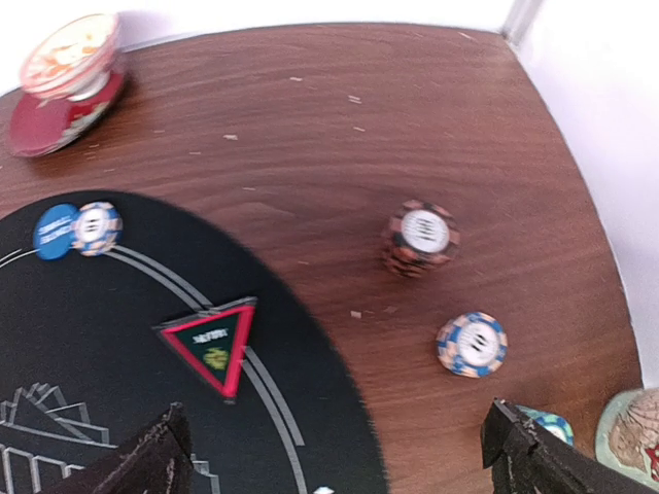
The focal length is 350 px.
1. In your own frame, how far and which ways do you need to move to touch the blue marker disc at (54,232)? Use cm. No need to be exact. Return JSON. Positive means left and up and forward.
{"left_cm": 23, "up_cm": 1, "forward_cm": 14}
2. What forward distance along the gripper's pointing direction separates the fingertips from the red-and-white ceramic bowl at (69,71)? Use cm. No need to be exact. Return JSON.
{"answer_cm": 19}
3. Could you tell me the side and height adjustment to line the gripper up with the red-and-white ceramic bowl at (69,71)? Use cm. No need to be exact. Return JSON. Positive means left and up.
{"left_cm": 23, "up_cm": 14}
